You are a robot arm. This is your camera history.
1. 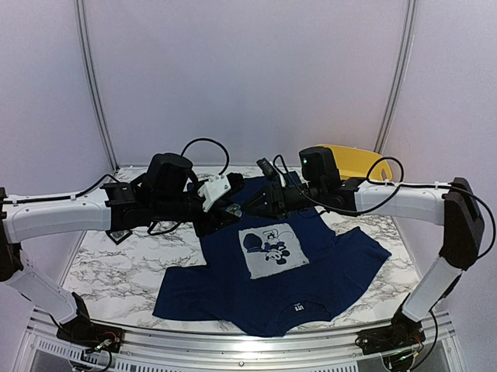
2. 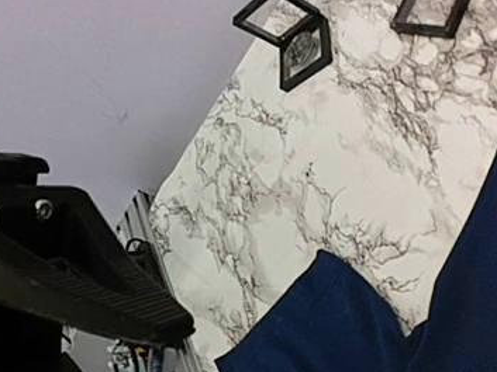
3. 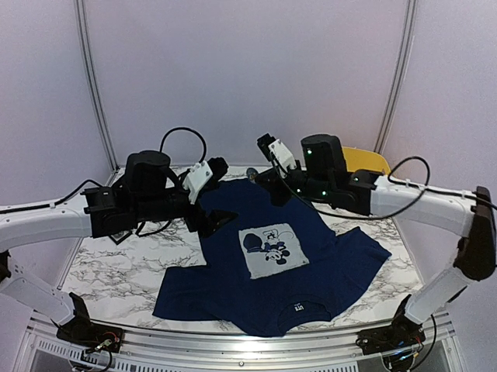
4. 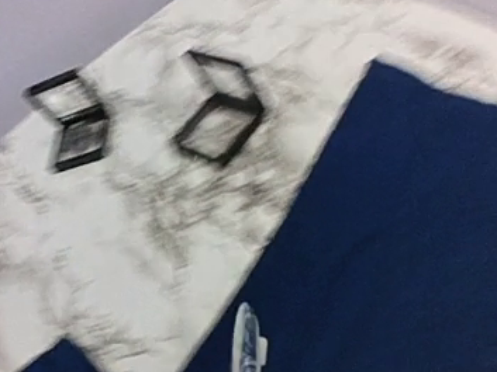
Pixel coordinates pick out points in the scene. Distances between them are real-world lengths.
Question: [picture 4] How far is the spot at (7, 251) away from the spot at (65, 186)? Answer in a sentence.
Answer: The estimated distance from the spot at (65, 186) to the spot at (7, 251) is 90 millimeters.

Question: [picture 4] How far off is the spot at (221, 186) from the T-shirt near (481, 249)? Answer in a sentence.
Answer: The distance separating the T-shirt near (481, 249) and the spot at (221, 186) is roughly 218 millimeters.

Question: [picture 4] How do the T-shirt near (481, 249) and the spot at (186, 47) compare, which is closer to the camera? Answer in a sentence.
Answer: Of the T-shirt near (481, 249) and the spot at (186, 47), the one in front from the camera's view is the T-shirt near (481, 249).

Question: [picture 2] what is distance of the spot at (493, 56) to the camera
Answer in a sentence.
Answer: The depth of the spot at (493, 56) is 321 millimeters.

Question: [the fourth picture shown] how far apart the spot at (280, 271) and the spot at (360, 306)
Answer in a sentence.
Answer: The spot at (280, 271) and the spot at (360, 306) are 65 millimeters apart.

